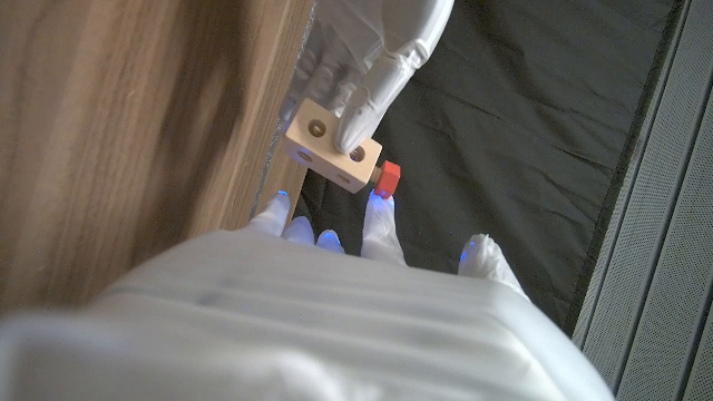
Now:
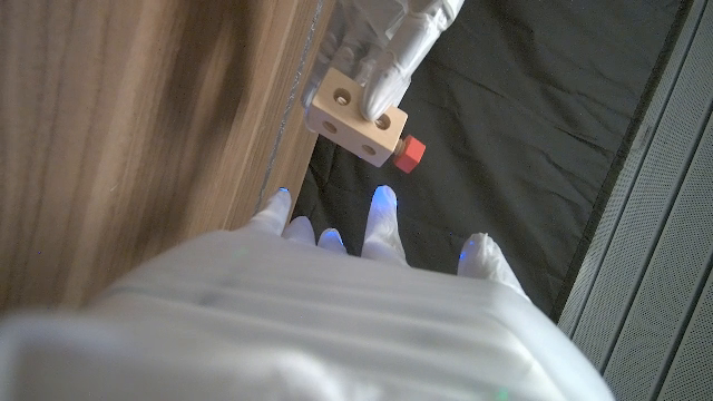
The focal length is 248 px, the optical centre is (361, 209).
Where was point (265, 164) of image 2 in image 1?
[249, 198]
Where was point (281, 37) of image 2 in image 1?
[262, 66]
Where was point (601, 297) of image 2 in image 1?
[607, 315]
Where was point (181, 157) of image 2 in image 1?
[136, 208]
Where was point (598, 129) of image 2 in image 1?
[595, 147]
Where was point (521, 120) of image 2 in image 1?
[517, 140]
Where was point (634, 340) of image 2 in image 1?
[645, 360]
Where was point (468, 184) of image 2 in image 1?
[466, 206]
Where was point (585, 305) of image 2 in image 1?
[591, 324]
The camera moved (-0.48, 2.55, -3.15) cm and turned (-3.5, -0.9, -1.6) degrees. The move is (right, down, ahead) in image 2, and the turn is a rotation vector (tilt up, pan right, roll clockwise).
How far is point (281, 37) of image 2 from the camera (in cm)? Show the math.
In image 1: (262, 66)
Lens distortion: small, but non-square pixels can throw off triangulation
Depth: about 30.8 cm
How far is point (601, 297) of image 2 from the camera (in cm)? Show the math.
In image 1: (607, 315)
Lens distortion: small, but non-square pixels can throw off triangulation
Depth: about 121.6 cm
